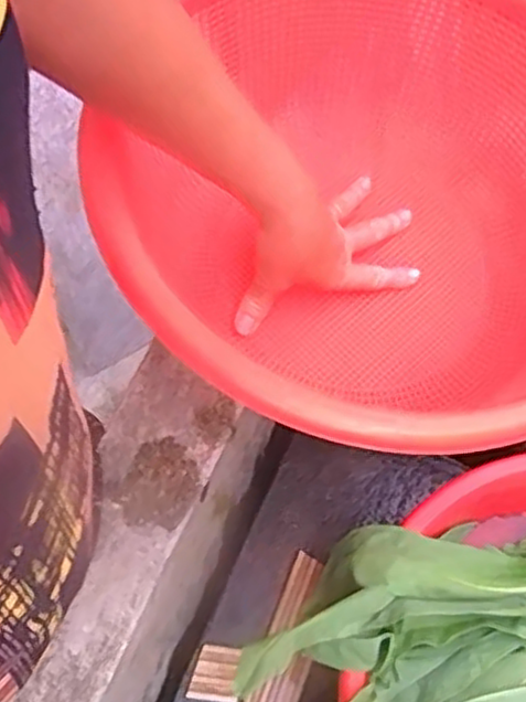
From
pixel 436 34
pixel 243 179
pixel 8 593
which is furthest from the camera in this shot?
pixel 436 34

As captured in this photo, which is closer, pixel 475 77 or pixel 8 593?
pixel 8 593

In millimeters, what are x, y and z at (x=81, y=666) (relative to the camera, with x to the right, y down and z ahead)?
(-113, 196, 477)

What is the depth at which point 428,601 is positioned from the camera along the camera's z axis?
60.8 centimetres

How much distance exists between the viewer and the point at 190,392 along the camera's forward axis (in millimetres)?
572

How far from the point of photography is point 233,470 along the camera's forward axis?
1.985ft

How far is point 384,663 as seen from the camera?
593mm

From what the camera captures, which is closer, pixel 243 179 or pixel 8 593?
pixel 8 593

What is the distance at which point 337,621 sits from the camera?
0.573m

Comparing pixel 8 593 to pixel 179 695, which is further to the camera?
pixel 179 695

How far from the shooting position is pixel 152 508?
0.528m

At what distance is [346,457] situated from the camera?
0.787m

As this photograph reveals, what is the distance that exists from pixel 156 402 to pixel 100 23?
0.258 m

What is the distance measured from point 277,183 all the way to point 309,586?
0.399 meters

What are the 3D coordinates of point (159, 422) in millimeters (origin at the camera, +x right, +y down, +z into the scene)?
(-73, 51, 558)

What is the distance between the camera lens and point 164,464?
543 mm

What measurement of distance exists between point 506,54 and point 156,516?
42.6cm

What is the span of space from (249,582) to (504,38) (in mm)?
508

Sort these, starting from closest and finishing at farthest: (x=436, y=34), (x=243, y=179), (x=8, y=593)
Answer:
(x=8, y=593) → (x=243, y=179) → (x=436, y=34)

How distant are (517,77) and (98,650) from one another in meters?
0.508

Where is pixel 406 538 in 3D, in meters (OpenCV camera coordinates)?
(0.117, 0.152, 0.626)

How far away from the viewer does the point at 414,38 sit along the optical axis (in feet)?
2.092

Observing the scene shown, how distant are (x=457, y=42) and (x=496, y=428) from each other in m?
0.343
